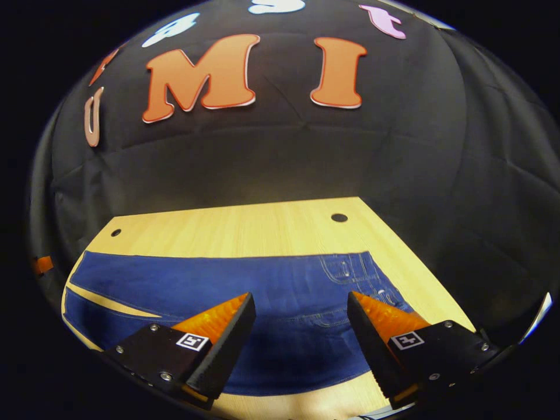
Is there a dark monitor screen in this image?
no
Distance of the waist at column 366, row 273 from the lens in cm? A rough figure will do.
35
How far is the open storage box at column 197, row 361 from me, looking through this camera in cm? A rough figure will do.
not visible
